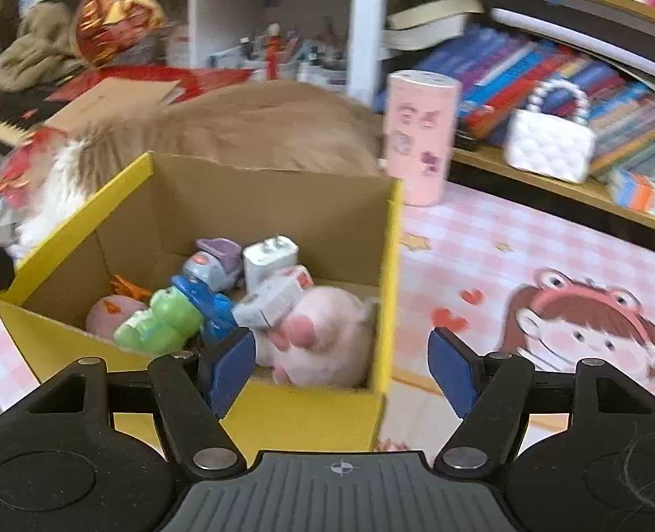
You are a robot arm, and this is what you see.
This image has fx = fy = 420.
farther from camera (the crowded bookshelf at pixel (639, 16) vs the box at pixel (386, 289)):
The crowded bookshelf.
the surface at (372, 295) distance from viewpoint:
15.6 inches.
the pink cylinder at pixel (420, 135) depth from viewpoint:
18.9 inches.
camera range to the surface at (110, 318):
11.3 inches.
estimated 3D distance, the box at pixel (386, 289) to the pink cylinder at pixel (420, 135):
11.9 inches.
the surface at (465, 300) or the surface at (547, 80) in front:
The surface at (465, 300).
